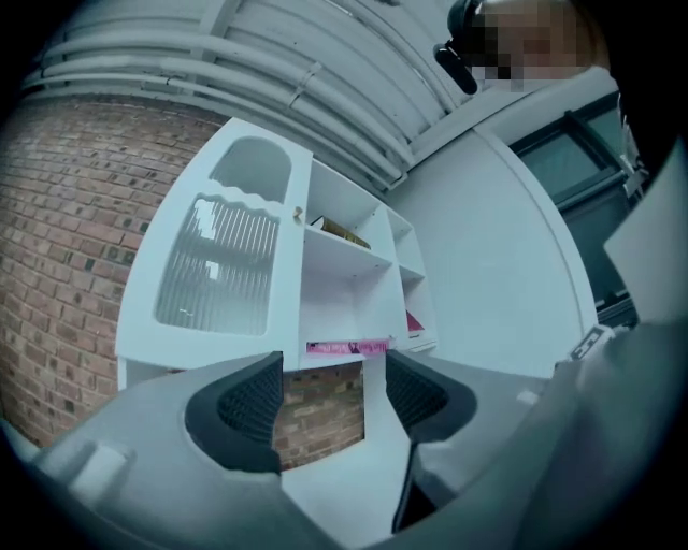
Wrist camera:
the spot at pixel [219, 287] vs the spot at pixel [440, 318] farther	spot at pixel [440, 318]
depth to the small knob at [299, 214] (centimeters)	37.5
depth at the spot at pixel [430, 385] (centimeters)	5.0
camera distance the spot at pixel [252, 207] minus the spot at pixel [269, 348] (centimeters)	6.4
